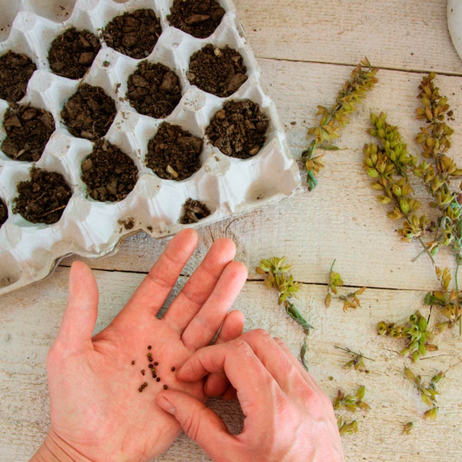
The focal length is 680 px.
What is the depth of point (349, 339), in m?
0.499
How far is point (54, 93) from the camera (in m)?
0.471
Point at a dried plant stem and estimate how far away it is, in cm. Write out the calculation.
Location: (353, 352)
Edge pixels: (333, 345), (374, 360)
Size in pixels = √((374 − 333)² + (360 − 345)²) = 44 px
Physical size ≈ 3.2 cm
Distance = focal length × physical size ÷ size in pixels = 680 × 3.2 ÷ 44 = 49.5 cm
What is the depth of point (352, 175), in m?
0.511
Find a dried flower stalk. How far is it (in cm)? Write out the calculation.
Location: (337, 117)
Edge pixels: (308, 188), (369, 62)
Size in pixels = √((369 − 308)² + (188 − 62)²) = 140 px
Physical size ≈ 10.4 cm
Distance = focal length × physical size ÷ size in pixels = 680 × 10.4 ÷ 140 = 50.5 cm
